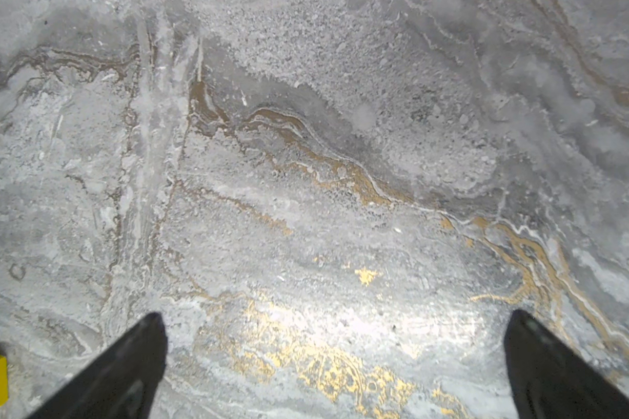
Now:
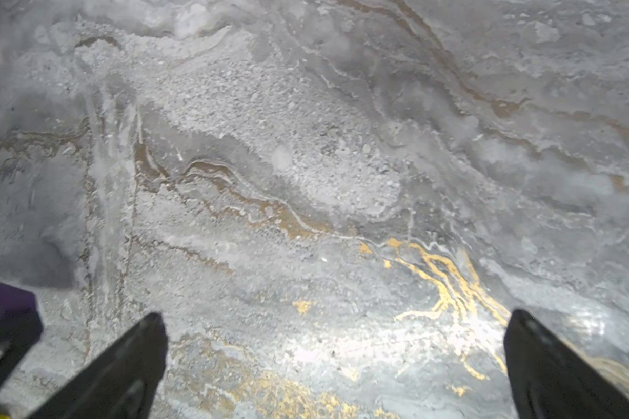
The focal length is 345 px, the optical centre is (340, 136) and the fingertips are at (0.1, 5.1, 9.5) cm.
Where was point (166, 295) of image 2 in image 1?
[208, 248]
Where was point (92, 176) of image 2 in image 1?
[135, 110]
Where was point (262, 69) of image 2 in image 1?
[354, 18]
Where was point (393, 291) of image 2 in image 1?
[471, 271]
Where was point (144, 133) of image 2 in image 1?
[205, 70]
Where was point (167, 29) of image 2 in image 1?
out of view
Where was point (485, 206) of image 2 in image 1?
[588, 195]
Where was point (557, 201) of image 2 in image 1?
out of view
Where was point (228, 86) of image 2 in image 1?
[312, 32]
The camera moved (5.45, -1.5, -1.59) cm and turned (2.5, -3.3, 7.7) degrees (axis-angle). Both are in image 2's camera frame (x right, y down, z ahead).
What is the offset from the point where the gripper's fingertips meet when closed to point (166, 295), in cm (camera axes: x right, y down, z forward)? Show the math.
Same point in image 1: (208, 248)
Lens distortion: small
Without the rotation = (208, 248) rotated by (-2.5, 3.3, -7.7) degrees = (245, 278)
Shift in x = 245 − 166 = 79 px
Pixels from centre = 245 − 340 = -95 px
Depth = (focal length × move right − pixels from centre × move ahead) / shift = (345 × 5.45 − (-95) × (-1.59)) / 79 = (1880.25 − 151.05) / 79 = 1729.2 / 79 = 21.9 cm
Right of the camera ≈ -11.0 cm
Down from the camera ≈ 9.5 cm
From the fingertips = (right, down, depth) − fingertips = (-11.0, 9.5, 21.9) − (0.1, 5.1, 9.5) = (-11.1, 4.4, 12.4) cm
Between the fingers? no
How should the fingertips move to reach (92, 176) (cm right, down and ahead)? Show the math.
Same point in image 1: (135, 110)
Lens distortion: small
Without the rotation = (135, 110) rotated by (-2.5, 3.3, -7.7) degrees = (161, 151)
Shift in x = 161 − 92 = 69 px
Pixels from centre = 161 − 340 = -179 px
Depth = (focal length × move right − pixels from centre × move ahead) / shift = (345 × 5.45 − (-179) × (-1.59)) / 69 = (1880.25 − 284.61) / 69 = 1595.64 / 69 = 23.1 cm
Right of the camera = (x − centre x) × depth / focal length = (92 − 340) × 23.1 / 345 = -16.6 cm
Down from the camera = (y − centre y) × depth / focal length = (176 − 136) × 23.1 / 345 = 2.7 cm
From the fingertips = (right, down, depth) − fingertips = (-16.6, 2.7, 23.1) − (0.1, 5.1, 9.5) = (-16.7, -2.4, 13.6) cm
Between the fingers? no
